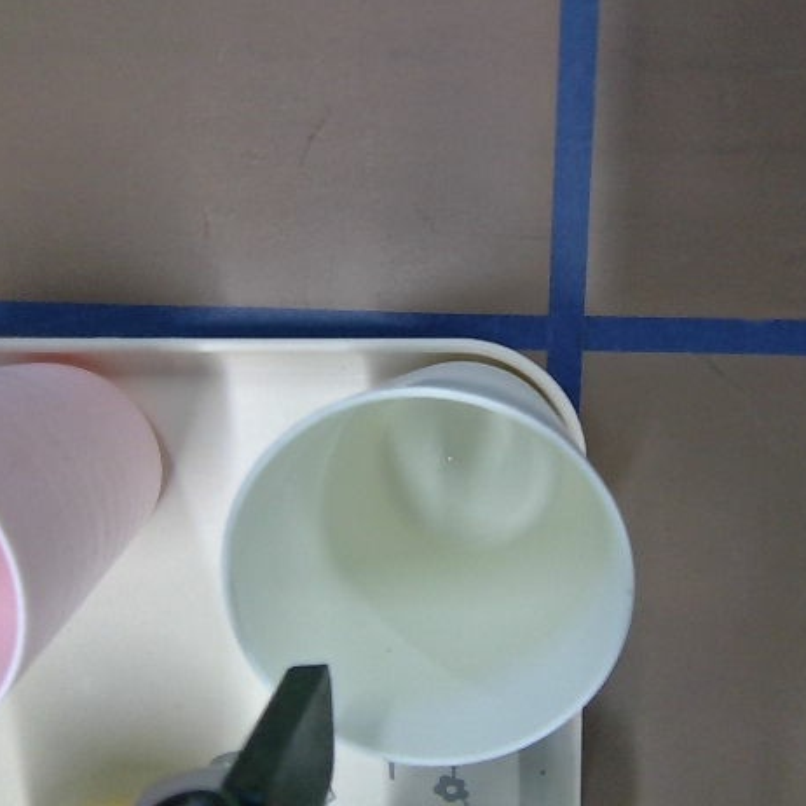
Give the distance from the end effector fingertips to the cup at [428, 543]. Answer: 3 inches
